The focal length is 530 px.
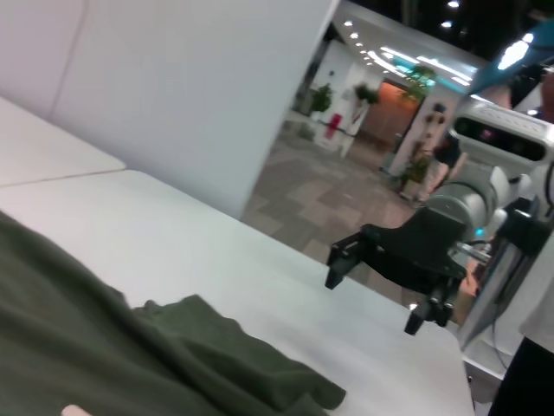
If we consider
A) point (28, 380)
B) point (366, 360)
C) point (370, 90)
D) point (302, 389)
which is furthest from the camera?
point (370, 90)

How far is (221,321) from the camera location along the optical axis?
0.514 metres

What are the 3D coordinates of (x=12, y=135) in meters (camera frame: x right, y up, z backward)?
(-0.387, 0.114, -0.796)

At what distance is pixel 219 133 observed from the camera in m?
0.894

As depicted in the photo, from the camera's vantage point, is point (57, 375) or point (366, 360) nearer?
point (57, 375)

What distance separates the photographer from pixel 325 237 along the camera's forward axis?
3775 mm

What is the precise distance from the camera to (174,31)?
2.877 feet

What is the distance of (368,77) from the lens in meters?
6.463

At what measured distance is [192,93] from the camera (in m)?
0.890

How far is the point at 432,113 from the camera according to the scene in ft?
20.901

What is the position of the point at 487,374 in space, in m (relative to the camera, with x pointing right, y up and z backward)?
(0.806, -0.610, -1.987)

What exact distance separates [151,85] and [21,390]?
2.153ft

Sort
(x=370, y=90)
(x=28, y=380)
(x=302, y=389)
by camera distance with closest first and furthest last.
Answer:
(x=28, y=380) < (x=302, y=389) < (x=370, y=90)

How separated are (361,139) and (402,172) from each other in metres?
0.641

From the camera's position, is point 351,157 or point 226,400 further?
point 351,157

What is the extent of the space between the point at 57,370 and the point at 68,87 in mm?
692

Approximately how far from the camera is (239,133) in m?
0.886

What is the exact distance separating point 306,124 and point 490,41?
229.0 centimetres

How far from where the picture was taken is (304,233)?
11.978 feet

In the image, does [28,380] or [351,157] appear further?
[351,157]

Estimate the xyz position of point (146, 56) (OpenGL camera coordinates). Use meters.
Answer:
(-0.211, 0.261, -0.896)

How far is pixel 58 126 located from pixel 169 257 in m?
0.471

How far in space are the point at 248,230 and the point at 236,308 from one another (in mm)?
279
